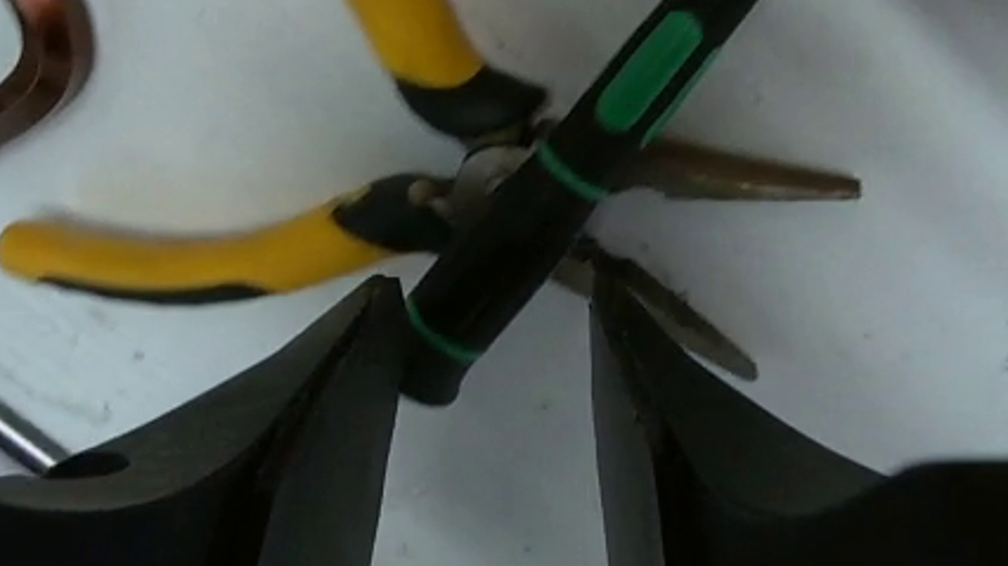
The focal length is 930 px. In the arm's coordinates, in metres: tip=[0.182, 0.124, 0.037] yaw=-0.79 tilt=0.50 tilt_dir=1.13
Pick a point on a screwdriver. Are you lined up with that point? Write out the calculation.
Screwdriver: pixel (498, 264)
Going straight down, the gripper lands at: (497, 292)
Error right in the picture ≈ 0.000 m
Error up in the picture ≈ 0.006 m
Picture right, in the arm's axes = (cos(yaw), sin(yaw)) = (cos(-0.79), sin(-0.79)) = (0.704, -0.710)
Picture up, in the arm's axes = (-sin(yaw), cos(yaw)) = (0.710, 0.704)
Move = error right × picture right + error up × picture up = 0.000 × (0.704, -0.710) + 0.006 × (0.710, 0.704) = (0.004, 0.004) m
New position = tip + move = (0.182, 0.124) + (0.004, 0.004) = (0.186, 0.128) m
Distance to move = √(0.004² + 0.004²) = 0.006 m
Lined up (within 0.02 m)? 0.006 < 0.02, so yes
